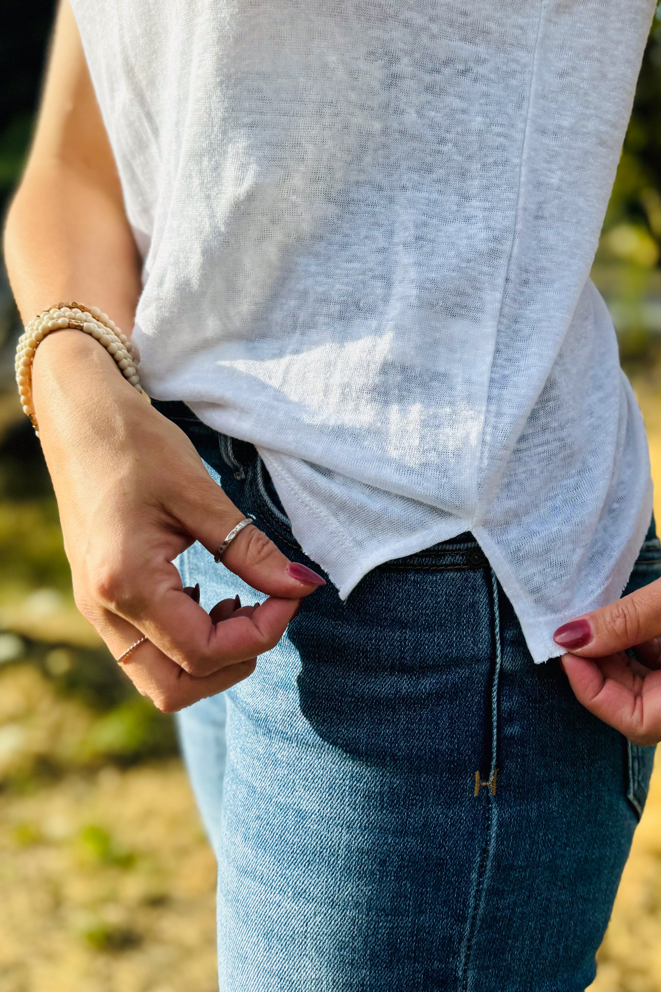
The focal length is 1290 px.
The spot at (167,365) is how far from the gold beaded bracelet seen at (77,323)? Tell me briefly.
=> About 5.3 centimetres.
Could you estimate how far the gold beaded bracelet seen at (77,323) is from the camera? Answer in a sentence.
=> That's 70.8 centimetres.
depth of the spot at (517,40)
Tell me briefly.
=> About 64.8 centimetres from the camera.
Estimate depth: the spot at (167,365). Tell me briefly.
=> Looks like 71.5 centimetres.
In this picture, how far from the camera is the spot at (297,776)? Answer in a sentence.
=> I'd estimate 69.2 centimetres.
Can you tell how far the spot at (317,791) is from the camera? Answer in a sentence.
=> I'd estimate 68.5 centimetres.
